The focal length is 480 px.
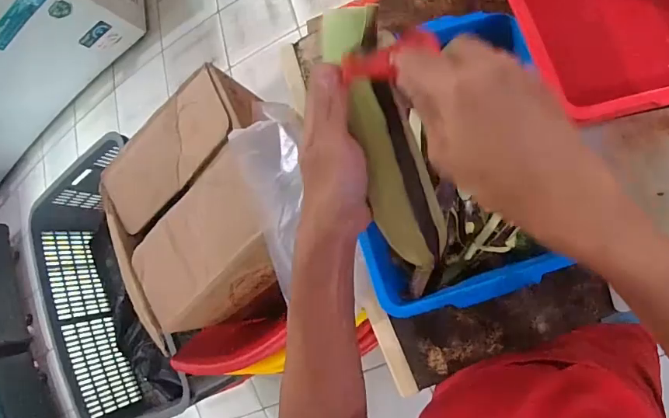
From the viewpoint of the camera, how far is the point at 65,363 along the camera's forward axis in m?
1.129

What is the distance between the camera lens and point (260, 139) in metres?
0.551

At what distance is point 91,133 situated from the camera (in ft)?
7.104

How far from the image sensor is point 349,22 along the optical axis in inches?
12.14

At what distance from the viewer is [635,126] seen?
0.484 m

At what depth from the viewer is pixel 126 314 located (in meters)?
1.240

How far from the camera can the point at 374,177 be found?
0.338 meters
